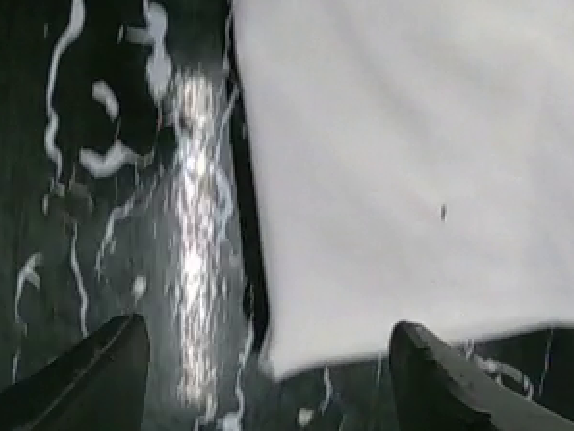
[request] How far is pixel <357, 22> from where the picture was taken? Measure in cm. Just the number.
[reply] 25.7
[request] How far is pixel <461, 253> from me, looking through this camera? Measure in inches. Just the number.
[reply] 11.1
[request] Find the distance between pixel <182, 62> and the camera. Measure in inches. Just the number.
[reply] 10.0
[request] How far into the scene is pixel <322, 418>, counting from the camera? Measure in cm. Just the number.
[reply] 30.9
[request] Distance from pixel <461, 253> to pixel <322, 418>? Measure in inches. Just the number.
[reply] 3.6
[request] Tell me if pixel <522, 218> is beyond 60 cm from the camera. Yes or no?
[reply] no
